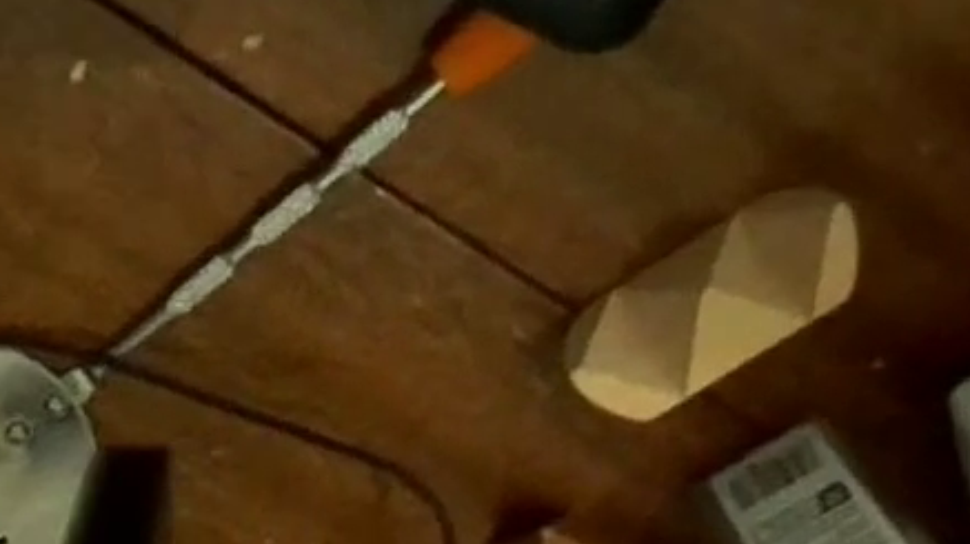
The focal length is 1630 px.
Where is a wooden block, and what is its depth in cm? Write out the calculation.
Position in the image: (740, 289)
Opposite edges: (578, 390), (853, 218)
Apparent size = sqrt((853 - 578)^2 + (390 - 218)^2) = 324 px
Actual size ≈ 7.4 cm
Distance = focal length * actual size / apparent size = 1630 * 7.4 / 324 = 37.2 cm
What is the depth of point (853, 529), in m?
0.373
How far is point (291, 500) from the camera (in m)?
0.421
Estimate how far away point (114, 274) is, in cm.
39.2
